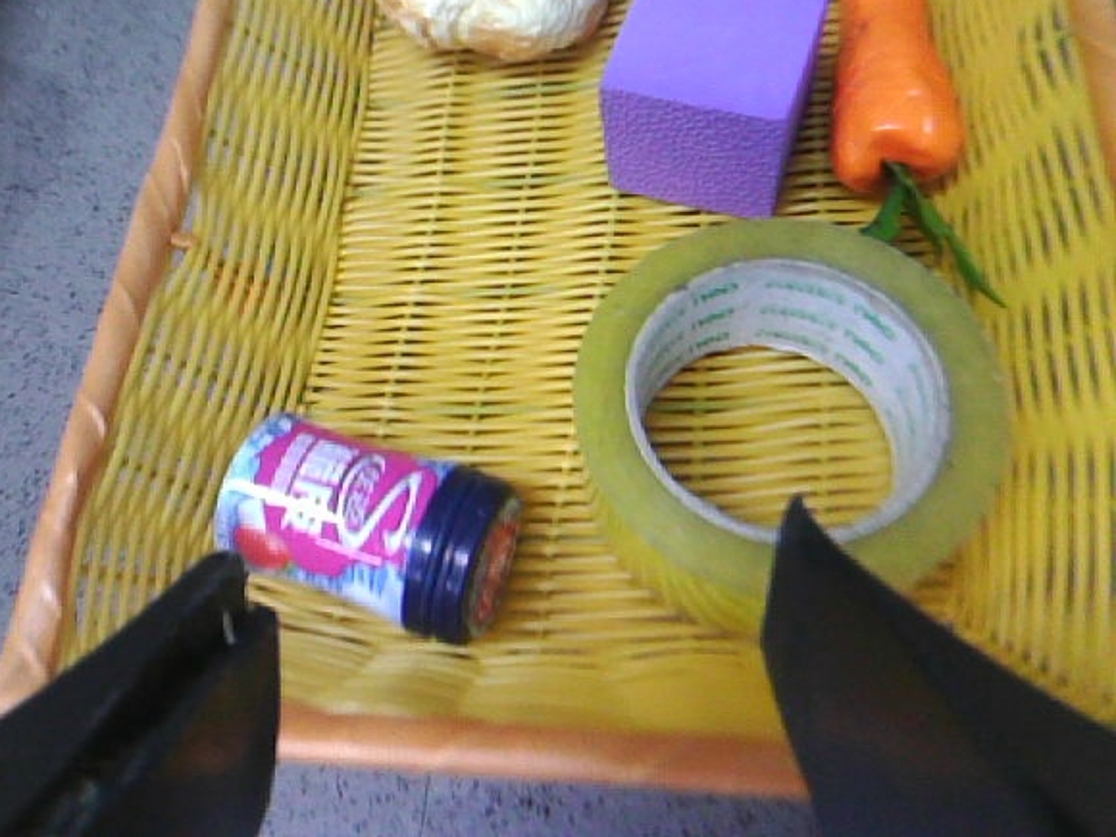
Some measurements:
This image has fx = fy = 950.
I'm about to grab the small can at (405, 533). How wide is it?
Answer: 4.1 cm
distance from the tape at (822, 293) to the purple block at (707, 76)?
Answer: 7.6 cm
Is the small can at (405, 533) farther from the camera than the carrot at (899, 135), or is it the other way around?
Answer: The carrot
Of the purple block at (707, 76) and the yellow basket at (381, 231), which one is farther from the camera?
Answer: The yellow basket
